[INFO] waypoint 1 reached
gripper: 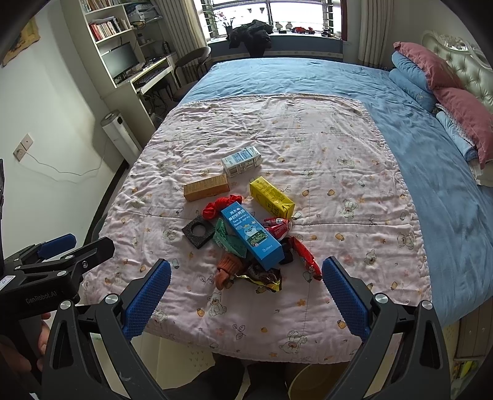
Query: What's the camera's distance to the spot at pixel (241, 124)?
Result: Depth: 27.7 inches.
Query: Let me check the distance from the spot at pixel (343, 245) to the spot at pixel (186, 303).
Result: Approximately 15.4 inches.
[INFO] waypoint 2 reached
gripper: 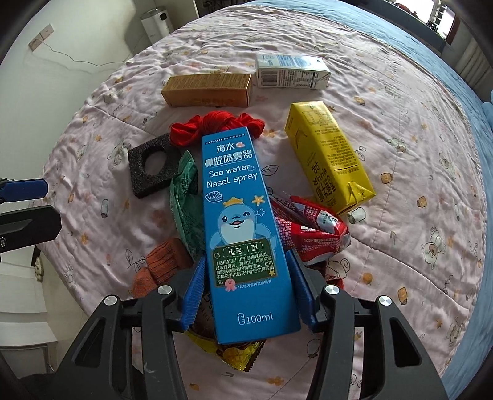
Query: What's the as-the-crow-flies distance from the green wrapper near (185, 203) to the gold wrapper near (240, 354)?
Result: They're about 5.8 inches apart.
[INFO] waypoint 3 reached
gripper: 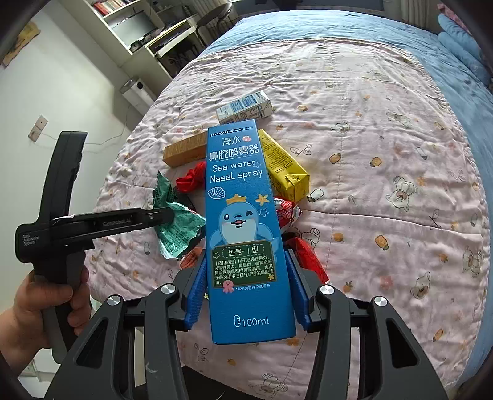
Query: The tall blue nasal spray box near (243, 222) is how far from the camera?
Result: Somewhere near 4.5 inches.
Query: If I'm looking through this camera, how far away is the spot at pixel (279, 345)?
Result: Close to 7.9 inches.
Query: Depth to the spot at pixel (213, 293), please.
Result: 3.7 inches from the camera.
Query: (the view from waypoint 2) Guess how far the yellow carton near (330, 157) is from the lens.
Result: The yellow carton near (330, 157) sits about 5.9 inches away.
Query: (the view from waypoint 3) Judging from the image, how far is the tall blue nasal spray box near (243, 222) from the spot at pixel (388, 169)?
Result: Close to 10.3 inches.
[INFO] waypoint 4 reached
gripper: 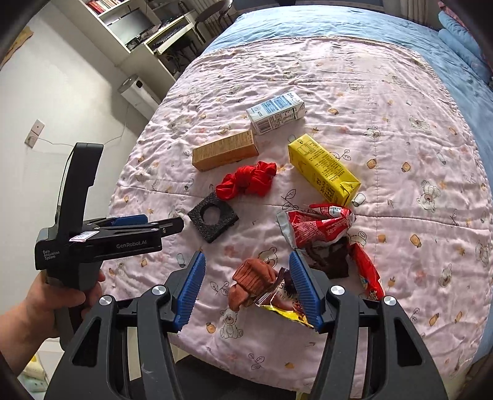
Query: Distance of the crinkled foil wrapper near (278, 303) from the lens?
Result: It's roughly 8.2 inches from the lens.
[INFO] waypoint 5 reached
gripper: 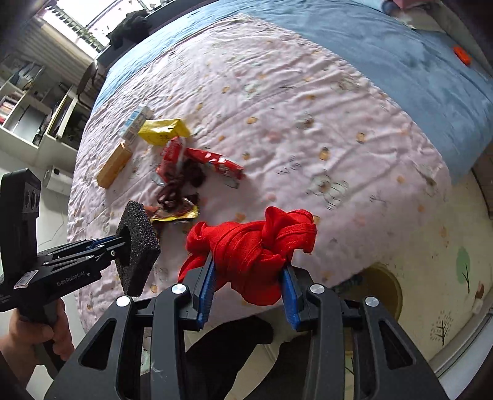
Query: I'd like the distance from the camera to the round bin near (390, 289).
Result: The camera is 15.8 inches from the round bin near (390, 289).
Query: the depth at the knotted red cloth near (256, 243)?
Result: It's about 3.9 inches away.
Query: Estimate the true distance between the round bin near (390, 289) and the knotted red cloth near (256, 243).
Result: Approximately 22.6 inches.
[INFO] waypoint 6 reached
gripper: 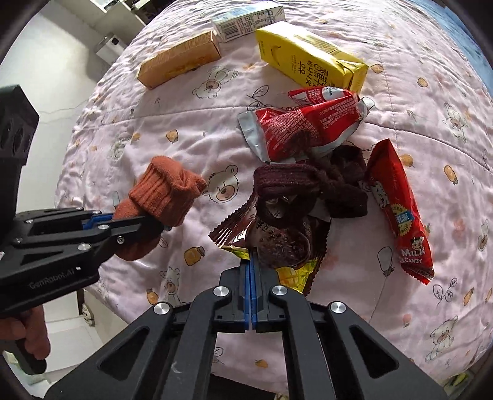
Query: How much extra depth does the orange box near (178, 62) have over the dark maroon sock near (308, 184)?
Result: The gap is 3.3 inches.
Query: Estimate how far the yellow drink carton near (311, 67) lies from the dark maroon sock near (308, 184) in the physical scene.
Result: It comes to 4.5 inches.
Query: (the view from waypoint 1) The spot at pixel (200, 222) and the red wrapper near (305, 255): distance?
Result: Looks like 10.4 inches.
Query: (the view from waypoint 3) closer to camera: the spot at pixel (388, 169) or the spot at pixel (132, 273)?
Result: The spot at pixel (388, 169) is the nearer one.
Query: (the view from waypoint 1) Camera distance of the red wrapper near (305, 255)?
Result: Maybe 14.5 inches.
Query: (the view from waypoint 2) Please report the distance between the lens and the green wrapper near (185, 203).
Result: Close to 6.5 inches.
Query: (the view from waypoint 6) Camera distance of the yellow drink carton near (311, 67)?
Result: That's 5.0 inches.
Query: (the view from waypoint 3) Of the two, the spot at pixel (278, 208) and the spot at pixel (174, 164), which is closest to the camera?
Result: The spot at pixel (278, 208), it seems.
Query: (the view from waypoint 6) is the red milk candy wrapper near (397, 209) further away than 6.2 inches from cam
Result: No
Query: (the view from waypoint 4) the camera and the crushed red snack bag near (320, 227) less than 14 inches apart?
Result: Yes
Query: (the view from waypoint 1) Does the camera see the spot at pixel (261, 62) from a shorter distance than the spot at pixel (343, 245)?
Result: No
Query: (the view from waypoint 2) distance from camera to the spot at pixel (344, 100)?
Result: Depth: 9.3 inches.
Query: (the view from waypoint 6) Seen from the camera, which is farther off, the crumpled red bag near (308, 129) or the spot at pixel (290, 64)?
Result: I think the spot at pixel (290, 64).
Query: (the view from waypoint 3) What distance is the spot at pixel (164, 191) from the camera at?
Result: Estimated at 8.6 inches.
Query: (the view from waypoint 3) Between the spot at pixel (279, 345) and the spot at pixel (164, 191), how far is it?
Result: Straight line: 9.9 inches.
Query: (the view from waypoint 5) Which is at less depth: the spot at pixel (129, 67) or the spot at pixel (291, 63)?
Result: That would be the spot at pixel (291, 63).
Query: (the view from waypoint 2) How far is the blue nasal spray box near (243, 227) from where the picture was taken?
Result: About 4.5 inches from the camera.
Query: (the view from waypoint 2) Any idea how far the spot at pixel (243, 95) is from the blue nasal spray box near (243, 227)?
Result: About 7.2 inches apart.
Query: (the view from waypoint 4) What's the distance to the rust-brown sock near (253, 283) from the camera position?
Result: Depth: 9.4 inches.
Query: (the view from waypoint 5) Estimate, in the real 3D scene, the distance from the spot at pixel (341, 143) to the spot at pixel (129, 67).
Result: ~48.5 inches
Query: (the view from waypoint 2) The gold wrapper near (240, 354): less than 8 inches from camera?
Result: Yes
